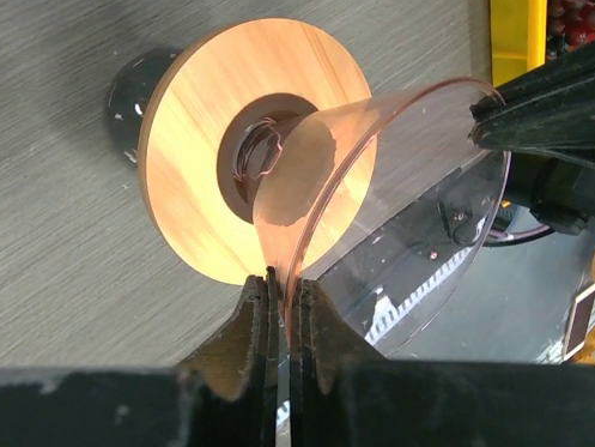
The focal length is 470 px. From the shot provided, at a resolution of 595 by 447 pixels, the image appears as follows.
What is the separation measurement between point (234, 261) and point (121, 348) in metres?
0.19

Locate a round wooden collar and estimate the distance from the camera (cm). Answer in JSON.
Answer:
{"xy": [195, 155], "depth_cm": 18.7}

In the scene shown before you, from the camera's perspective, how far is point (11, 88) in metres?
0.26

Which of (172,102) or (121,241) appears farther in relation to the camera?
(121,241)

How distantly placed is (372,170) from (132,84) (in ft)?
0.60

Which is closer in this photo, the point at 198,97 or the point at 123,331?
the point at 198,97

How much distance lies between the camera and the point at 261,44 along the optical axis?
0.19 meters

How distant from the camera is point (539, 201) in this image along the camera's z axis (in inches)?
19.07

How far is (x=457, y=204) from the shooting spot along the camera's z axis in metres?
0.19

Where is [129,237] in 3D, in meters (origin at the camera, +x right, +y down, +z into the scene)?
(-0.119, 0.010, 0.332)

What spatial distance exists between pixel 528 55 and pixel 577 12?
54mm

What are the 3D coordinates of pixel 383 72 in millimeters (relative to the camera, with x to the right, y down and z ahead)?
(76, -133, 416)

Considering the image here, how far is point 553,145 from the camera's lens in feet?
0.54

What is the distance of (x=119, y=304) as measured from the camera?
34.3 centimetres

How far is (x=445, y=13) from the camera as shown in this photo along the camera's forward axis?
43.7cm

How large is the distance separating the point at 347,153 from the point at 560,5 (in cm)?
42.4

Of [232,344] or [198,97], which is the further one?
[198,97]

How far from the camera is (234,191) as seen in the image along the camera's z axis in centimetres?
20.3
